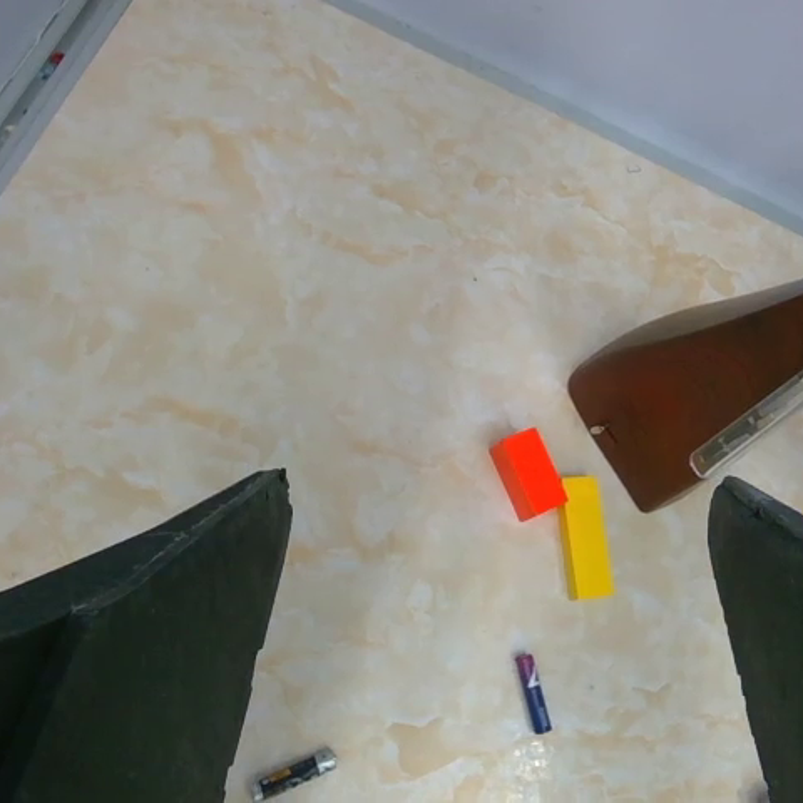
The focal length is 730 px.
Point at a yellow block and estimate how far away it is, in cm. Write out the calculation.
Position in the image: (581, 514)
Endpoints: (574, 478), (593, 598)
Span in pixels = √((593 - 574)² + (598 - 478)²) = 121 px
Actual span ≈ 7.4 cm
Distance from the camera = focal length × actual span / span in pixels = 730 × 7.4 / 121 = 44.6 cm
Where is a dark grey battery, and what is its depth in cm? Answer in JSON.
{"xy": [320, 762], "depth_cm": 36.8}
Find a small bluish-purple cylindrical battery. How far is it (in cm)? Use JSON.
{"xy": [522, 659], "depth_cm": 41.8}
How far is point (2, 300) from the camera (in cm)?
39.1
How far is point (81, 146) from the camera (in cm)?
43.4
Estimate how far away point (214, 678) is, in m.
0.11
